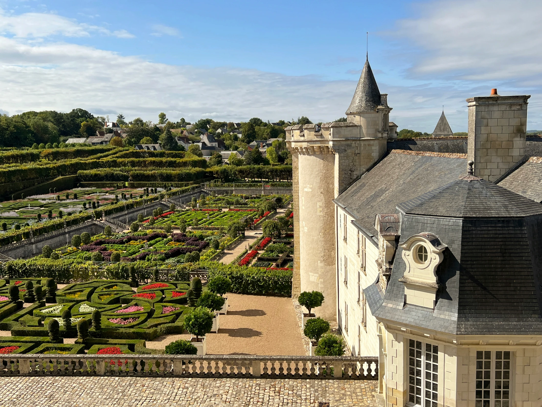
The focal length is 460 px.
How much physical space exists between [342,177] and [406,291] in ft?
43.4

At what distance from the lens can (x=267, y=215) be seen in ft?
188

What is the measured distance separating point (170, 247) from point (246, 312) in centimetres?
1709

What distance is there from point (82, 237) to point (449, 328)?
134ft

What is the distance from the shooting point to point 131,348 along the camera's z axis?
792 inches

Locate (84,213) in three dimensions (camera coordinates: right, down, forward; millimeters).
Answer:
(-21662, 1209, 53094)

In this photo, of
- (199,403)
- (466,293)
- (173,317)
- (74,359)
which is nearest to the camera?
(466,293)

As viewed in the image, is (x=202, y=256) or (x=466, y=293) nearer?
(x=466, y=293)

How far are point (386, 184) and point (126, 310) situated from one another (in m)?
15.4

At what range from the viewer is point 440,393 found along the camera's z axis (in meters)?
8.76

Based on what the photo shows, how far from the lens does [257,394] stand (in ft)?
38.8

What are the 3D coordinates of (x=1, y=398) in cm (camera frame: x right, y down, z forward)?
(-724, 521, 1224)

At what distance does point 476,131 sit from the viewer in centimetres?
1335

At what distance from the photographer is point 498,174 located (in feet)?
44.2

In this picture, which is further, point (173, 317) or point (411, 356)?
point (173, 317)

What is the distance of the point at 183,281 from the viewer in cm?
3036

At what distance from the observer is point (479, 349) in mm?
8500

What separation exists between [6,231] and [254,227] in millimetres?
25444

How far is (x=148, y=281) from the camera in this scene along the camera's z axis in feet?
102

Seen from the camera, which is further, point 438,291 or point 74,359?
point 74,359

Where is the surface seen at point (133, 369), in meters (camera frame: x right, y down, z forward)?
(-3.99, 4.81, 13.27)

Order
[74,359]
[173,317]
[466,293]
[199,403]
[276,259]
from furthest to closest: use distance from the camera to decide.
[276,259] > [173,317] > [74,359] > [199,403] > [466,293]

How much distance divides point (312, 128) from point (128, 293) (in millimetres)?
14636
